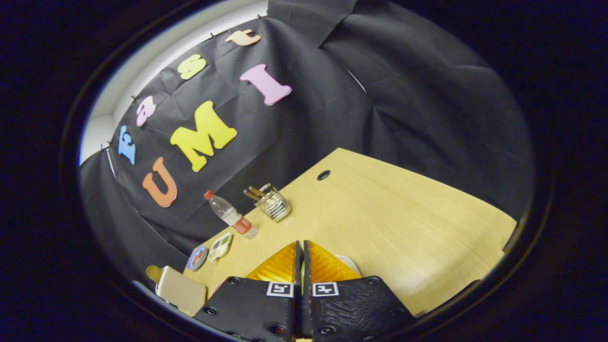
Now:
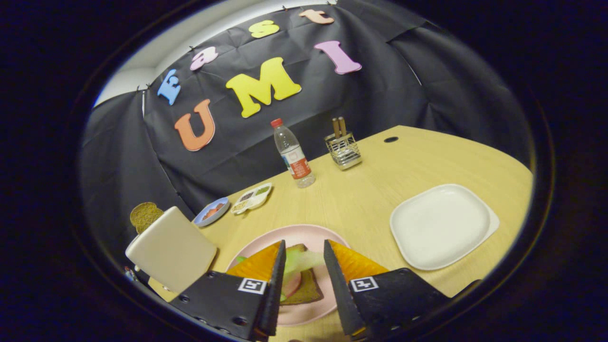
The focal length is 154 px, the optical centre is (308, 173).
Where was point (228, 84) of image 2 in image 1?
[172, 140]
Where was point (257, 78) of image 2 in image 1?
[194, 129]
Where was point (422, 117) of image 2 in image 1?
[370, 124]
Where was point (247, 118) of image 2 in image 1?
[199, 172]
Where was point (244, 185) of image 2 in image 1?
[215, 231]
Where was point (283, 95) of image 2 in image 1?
[222, 143]
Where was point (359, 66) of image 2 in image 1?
[288, 89]
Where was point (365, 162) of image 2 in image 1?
[294, 210]
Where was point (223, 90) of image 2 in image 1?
[170, 147]
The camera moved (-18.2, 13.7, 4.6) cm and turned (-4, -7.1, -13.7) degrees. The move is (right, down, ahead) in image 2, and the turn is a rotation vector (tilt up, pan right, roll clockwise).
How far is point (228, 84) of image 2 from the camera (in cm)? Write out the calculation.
Match in image 1: (172, 140)
Lens distortion: too large to triangulate
Depth by eye ~ 64.4 cm
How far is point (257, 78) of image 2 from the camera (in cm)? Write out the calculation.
Match in image 1: (194, 129)
Lens distortion: too large to triangulate
Depth by eye ~ 65.1 cm
